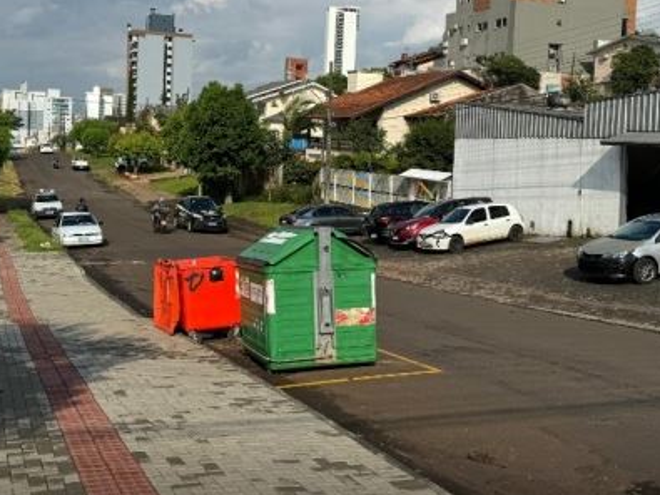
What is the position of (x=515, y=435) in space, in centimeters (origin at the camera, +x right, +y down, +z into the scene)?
(158, 160, 839)

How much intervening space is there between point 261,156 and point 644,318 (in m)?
38.2

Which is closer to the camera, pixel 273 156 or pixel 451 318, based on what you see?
pixel 451 318

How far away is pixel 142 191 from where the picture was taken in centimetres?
7411

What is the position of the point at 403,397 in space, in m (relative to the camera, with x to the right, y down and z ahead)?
(0.75, 1.52, 10.08)

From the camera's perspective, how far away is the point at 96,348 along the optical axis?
1298 cm

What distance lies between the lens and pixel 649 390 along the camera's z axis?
10362mm

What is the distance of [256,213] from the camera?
1890 inches

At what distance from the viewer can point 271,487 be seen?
6.54m

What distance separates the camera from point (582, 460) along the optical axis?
24.9ft

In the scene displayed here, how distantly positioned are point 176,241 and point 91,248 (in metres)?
3.43

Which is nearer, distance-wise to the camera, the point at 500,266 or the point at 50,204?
the point at 500,266

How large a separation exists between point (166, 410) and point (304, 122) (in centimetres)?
5517

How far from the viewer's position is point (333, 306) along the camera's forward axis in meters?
11.2

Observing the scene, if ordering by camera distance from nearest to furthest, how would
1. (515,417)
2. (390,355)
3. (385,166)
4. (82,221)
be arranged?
1. (515,417)
2. (390,355)
3. (82,221)
4. (385,166)

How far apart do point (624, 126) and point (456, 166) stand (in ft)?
34.4

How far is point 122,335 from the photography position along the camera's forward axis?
567 inches

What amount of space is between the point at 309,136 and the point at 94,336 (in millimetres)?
51356

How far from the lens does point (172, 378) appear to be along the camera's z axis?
1076 centimetres

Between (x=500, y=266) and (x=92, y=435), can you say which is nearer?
(x=92, y=435)

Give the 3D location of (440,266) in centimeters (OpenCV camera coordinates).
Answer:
(302, 53, 2699)

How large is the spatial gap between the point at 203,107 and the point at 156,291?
127 ft

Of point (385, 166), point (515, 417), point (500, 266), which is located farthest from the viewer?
point (385, 166)
